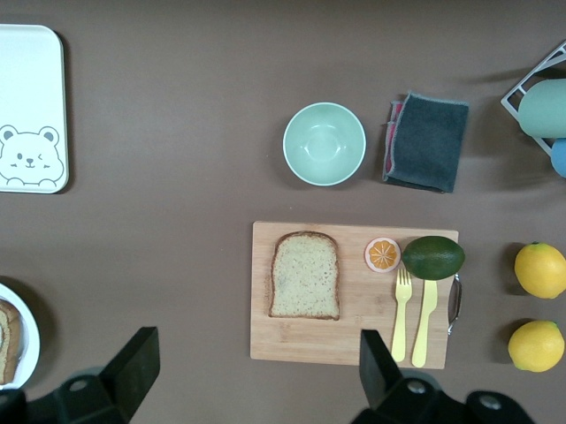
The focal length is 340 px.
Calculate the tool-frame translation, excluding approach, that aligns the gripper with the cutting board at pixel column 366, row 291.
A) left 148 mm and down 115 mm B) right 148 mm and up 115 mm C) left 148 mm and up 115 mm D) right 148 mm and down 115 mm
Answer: D
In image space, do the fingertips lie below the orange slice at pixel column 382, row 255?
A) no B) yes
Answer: B
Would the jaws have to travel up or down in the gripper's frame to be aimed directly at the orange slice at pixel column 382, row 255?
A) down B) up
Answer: A
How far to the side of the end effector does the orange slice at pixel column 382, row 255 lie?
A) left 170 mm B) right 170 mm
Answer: B
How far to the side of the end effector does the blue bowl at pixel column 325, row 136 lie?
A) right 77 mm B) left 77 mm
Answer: A
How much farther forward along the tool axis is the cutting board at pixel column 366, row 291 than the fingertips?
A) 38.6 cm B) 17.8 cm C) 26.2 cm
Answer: A
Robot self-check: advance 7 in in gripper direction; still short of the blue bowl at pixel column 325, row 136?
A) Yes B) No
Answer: A
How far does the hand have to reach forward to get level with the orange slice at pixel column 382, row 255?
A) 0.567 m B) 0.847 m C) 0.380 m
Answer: C
